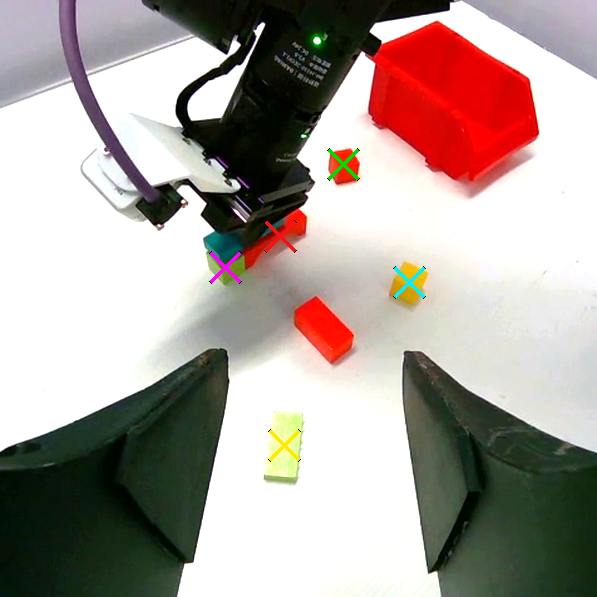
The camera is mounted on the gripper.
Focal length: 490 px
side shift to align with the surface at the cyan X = Right by 7 centimetres.
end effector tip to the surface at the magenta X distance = 31 centimetres.
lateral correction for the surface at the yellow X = Left.
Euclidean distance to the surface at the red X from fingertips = 34 centimetres.
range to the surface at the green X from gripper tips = 40 centimetres.
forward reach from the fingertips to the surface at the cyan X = 22 centimetres.
